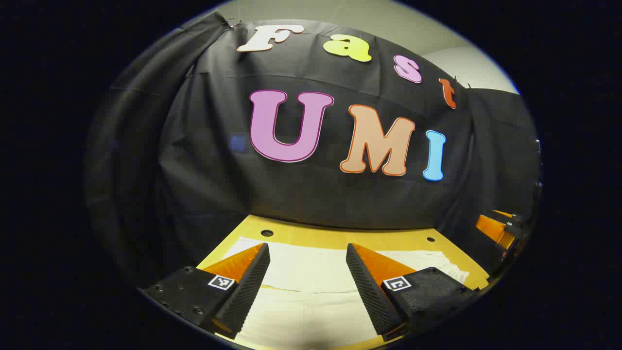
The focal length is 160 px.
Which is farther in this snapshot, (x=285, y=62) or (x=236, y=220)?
(x=236, y=220)

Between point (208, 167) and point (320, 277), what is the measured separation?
2.267 ft

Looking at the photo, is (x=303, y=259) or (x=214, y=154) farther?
(x=214, y=154)

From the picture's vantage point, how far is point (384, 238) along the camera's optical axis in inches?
22.39

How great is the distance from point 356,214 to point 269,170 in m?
0.44

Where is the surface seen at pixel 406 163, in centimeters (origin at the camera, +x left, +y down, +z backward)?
(-44.8, -8.1, -62.4)

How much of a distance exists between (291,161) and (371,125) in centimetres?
38.9

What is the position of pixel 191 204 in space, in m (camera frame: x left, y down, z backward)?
(0.598, 0.151, -0.604)

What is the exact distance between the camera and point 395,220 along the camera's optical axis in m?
0.65

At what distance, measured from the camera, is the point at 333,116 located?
0.60 meters

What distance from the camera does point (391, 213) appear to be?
25.66 inches

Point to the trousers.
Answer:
(311, 272)

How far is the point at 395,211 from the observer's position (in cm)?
65.1

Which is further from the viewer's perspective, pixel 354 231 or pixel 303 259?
pixel 354 231

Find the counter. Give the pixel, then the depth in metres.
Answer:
(339, 238), 0.567 metres

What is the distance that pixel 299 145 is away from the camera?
62.6cm

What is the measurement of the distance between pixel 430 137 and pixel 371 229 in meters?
0.61

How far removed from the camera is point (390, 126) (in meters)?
0.60

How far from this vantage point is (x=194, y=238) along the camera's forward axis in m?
0.60
